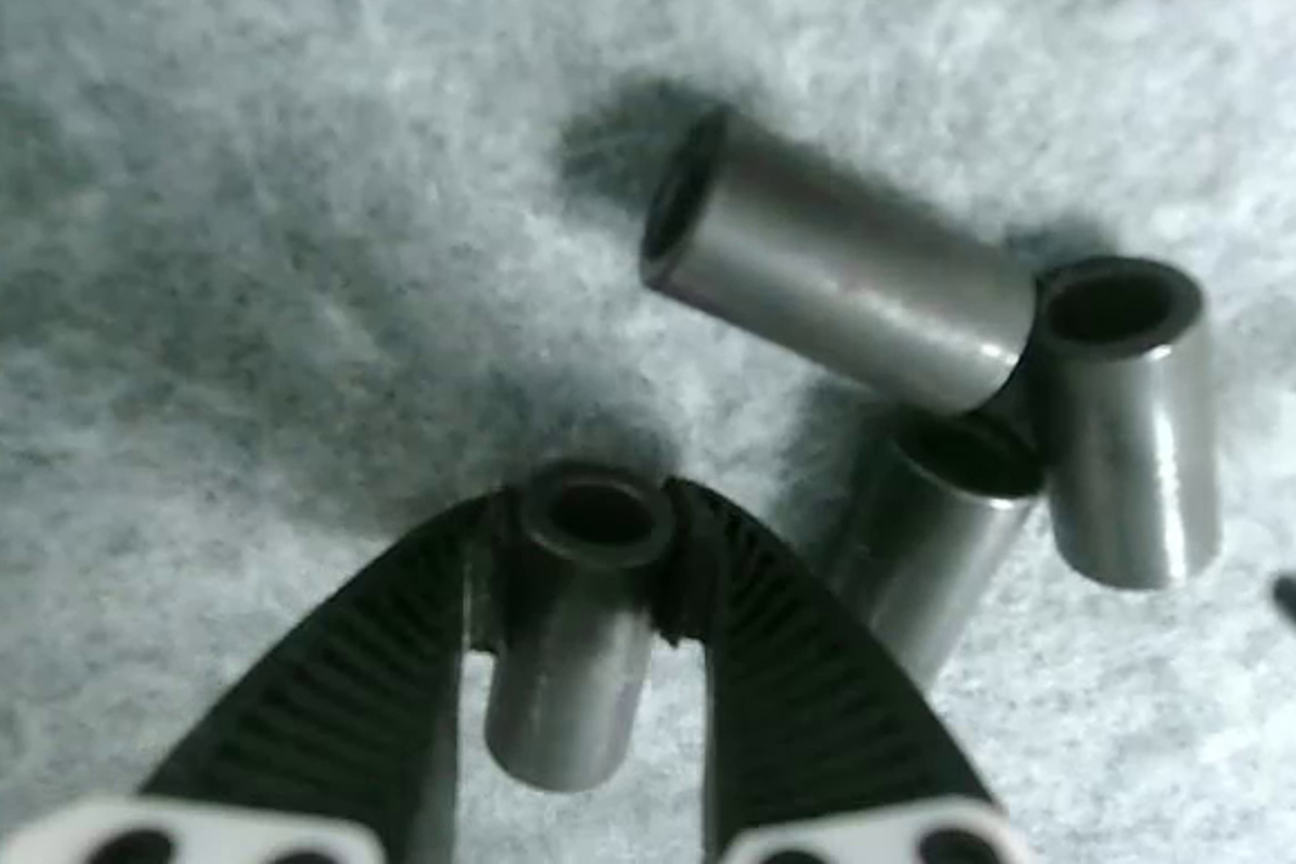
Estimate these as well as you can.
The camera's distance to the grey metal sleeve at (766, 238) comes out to 9 cm.
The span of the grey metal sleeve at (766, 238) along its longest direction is 4 cm.
